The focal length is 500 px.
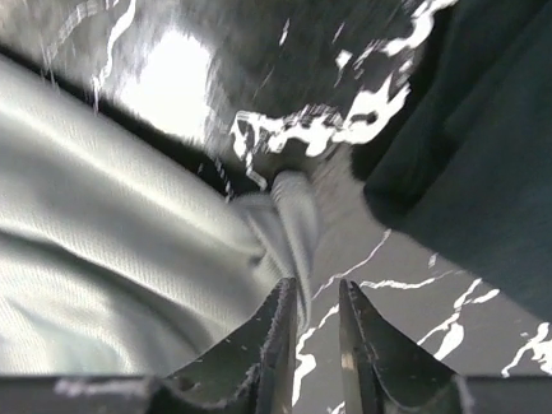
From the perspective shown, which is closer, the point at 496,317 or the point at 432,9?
the point at 432,9

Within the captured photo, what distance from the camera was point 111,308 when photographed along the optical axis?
191 millimetres

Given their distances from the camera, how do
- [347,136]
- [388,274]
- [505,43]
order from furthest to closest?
[388,274]
[347,136]
[505,43]

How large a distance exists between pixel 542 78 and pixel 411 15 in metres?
0.050

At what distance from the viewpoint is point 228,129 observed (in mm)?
186

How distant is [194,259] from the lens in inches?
7.42

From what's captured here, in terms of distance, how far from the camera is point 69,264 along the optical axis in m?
0.187

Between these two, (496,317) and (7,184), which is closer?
(7,184)

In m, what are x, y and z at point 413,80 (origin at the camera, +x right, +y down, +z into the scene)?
(0.051, -0.046, 0.180)

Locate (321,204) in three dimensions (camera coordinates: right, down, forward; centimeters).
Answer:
(1.9, -0.1, 20.1)

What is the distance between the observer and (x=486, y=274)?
0.565 ft

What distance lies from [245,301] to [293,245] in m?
0.030

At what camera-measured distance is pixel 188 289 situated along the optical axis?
188mm

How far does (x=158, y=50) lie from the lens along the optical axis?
0.173 m

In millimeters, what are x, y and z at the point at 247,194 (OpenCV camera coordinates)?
(-11, -5, 198)

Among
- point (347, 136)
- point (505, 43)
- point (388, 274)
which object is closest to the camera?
point (505, 43)

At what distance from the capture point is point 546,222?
162 millimetres

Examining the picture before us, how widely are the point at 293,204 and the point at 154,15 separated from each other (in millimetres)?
79

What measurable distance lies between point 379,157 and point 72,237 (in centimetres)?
11.5

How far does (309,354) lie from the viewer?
236 millimetres

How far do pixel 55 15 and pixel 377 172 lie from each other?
0.397ft

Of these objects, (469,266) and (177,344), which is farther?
(177,344)

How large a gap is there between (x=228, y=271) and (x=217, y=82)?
7.0cm
